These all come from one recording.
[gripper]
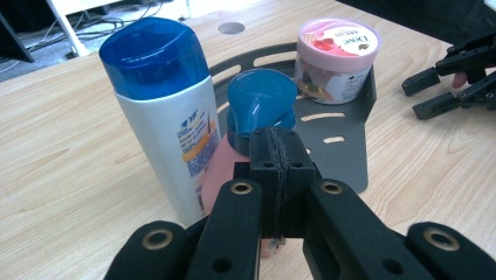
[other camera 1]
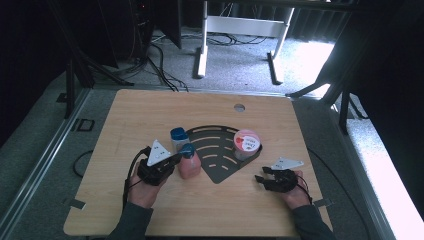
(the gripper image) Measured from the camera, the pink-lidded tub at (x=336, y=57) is 11in away.
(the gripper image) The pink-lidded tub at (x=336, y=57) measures 3in across.
